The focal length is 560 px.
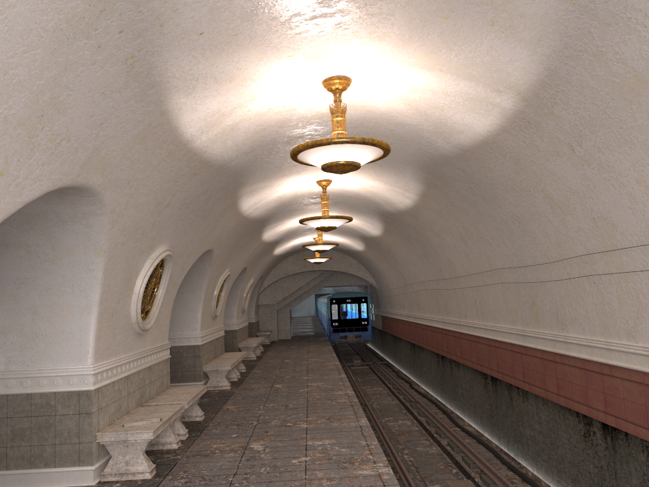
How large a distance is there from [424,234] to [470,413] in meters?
3.94

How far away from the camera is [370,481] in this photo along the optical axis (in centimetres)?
557

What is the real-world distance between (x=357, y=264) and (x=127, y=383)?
59.6ft

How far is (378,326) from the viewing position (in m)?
26.7

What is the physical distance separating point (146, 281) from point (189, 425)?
266 cm

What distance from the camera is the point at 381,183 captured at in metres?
10.2

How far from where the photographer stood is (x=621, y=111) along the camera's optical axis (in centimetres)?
433

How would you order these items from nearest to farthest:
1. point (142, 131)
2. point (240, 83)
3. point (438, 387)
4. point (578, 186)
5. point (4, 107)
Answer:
point (4, 107) < point (142, 131) < point (240, 83) < point (578, 186) < point (438, 387)

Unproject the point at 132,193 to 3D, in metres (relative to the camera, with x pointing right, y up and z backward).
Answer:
(-1.93, 0.50, -5.65)

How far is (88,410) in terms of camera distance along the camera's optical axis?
19.5ft

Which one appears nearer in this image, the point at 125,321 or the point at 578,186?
the point at 578,186

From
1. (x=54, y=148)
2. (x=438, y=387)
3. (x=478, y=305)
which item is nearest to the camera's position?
(x=54, y=148)

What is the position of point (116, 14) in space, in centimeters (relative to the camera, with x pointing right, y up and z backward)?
(-124, 136, -335)

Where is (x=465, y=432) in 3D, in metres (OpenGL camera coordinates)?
(2.85, -3.81, -11.36)

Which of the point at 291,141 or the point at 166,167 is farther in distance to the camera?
the point at 291,141

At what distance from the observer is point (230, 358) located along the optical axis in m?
13.4

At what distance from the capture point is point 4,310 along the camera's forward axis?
5.98m

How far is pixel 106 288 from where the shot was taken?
6.14 m

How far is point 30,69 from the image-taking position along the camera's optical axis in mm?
3195

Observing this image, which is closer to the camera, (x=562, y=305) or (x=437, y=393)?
(x=562, y=305)

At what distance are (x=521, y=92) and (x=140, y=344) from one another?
18.9ft

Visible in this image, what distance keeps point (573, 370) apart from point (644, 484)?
1.53m

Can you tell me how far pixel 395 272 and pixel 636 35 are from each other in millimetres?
14966
